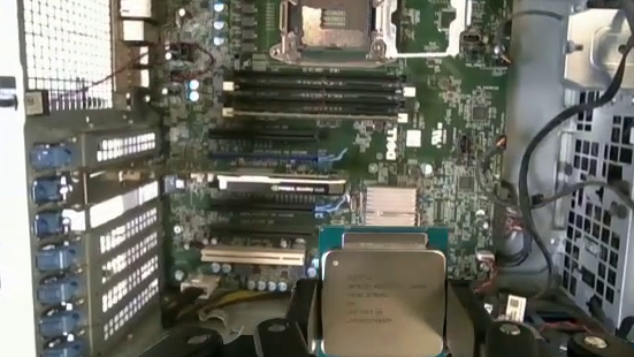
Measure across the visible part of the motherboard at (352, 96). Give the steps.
Real span ≈ 28.7 cm
Edges: (154, 89), (504, 102)
Apparent span = √((504 − 154)² + (102 − 89)²) = 350 px
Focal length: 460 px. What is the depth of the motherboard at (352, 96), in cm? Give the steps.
Depth = focal length × real span / apparent span = 460 × 28.7 / 350 = 37.7 cm
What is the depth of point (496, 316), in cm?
34.3
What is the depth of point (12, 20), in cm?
22.3
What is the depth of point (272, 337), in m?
0.11
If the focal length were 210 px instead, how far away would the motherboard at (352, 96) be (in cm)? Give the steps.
Depth = focal length × real span / apparent span = 210 × 28.7 / 350 = 17.2 cm
